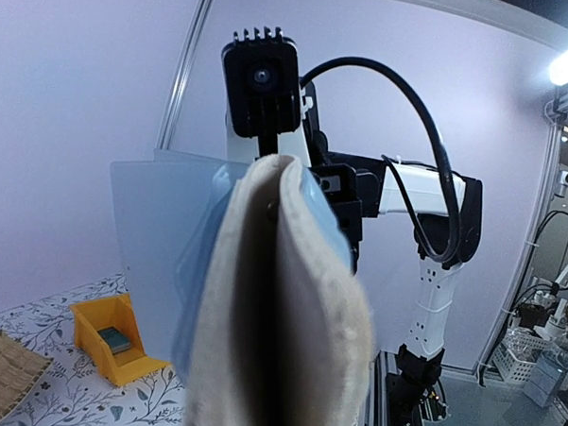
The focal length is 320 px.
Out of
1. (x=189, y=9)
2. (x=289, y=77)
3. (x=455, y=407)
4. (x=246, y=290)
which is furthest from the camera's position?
(x=189, y=9)

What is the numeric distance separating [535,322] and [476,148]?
93.7cm

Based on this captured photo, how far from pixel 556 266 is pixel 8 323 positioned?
1244 mm

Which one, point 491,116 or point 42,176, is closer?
point 42,176

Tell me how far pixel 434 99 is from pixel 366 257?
427 mm

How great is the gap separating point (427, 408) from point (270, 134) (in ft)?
2.161

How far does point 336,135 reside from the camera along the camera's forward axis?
768mm

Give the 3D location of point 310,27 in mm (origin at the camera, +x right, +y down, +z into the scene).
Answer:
(72, -492, 759)

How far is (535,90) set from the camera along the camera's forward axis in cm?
61.8

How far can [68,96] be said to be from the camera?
20.74 inches

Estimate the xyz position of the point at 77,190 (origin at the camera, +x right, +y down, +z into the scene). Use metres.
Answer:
(-0.465, -0.051, 0.625)

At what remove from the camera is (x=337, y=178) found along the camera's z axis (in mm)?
191

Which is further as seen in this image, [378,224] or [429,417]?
[378,224]

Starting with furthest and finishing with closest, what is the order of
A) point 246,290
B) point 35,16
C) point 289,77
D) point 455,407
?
point 455,407 > point 35,16 > point 289,77 > point 246,290

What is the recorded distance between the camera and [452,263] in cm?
42.7

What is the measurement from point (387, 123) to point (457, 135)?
0.593 feet

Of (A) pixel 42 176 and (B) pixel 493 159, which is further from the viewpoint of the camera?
(B) pixel 493 159

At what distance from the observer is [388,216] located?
0.754 metres

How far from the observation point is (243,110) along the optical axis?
6.06 inches

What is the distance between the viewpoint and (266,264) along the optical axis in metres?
0.078

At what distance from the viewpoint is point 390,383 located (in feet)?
2.023

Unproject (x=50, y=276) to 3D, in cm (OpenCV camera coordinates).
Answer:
(-52.9, 14.5, 58.9)

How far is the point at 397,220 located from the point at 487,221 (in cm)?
23.4
